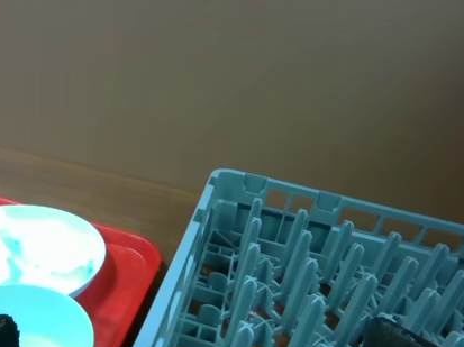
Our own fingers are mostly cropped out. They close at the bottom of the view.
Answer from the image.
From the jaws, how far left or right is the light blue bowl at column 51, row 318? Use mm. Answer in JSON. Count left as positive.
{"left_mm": 114}

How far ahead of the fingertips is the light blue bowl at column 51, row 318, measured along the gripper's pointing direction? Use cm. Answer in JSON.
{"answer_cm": 15.6}

